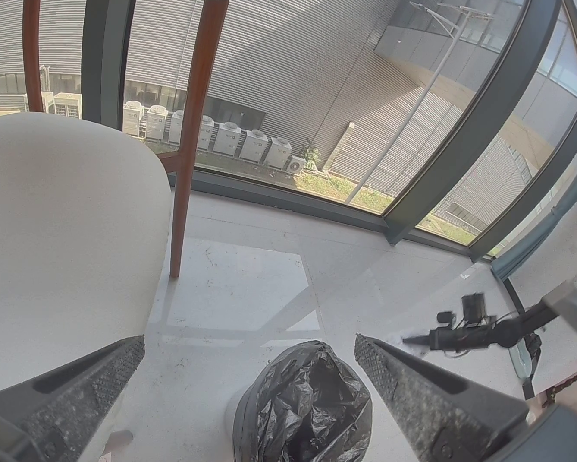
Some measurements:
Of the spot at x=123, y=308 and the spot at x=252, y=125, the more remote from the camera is the spot at x=252, y=125.
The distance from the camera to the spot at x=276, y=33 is 22.2 inches.
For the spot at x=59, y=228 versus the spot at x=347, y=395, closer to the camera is the spot at x=59, y=228.
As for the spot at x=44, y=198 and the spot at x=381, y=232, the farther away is the spot at x=381, y=232.
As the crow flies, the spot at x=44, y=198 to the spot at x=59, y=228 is 1.5 inches.
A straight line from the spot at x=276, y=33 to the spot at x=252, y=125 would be 12.9 inches long.
